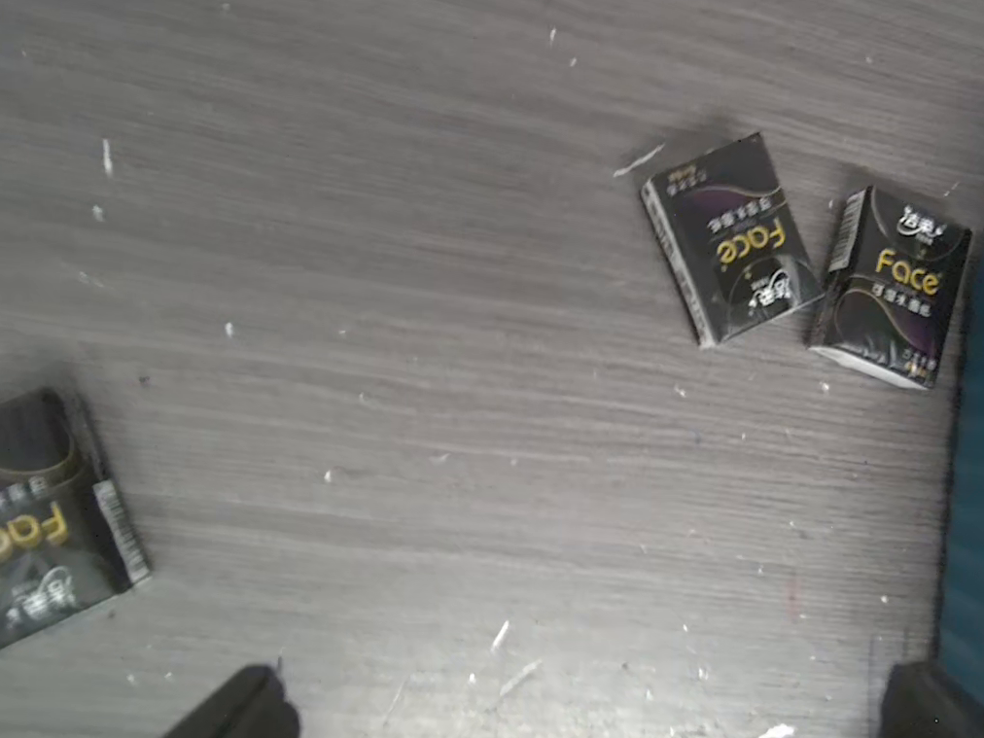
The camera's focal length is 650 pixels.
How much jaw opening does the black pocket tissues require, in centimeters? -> 4.9 cm
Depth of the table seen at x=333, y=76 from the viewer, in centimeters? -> 23.7 cm
